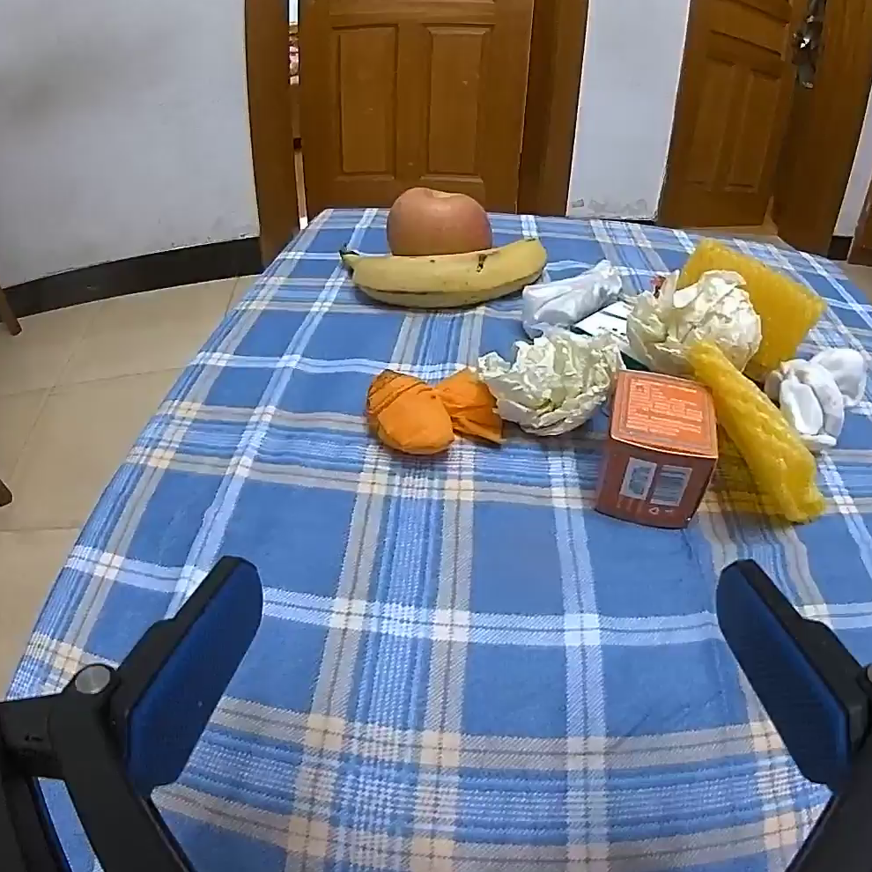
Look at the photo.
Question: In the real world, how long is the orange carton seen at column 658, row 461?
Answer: It measures roughly 6cm.

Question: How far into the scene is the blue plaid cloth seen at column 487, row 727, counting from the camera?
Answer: 16cm.

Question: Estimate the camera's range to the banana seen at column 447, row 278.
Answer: Roughly 34cm from the viewpoint.

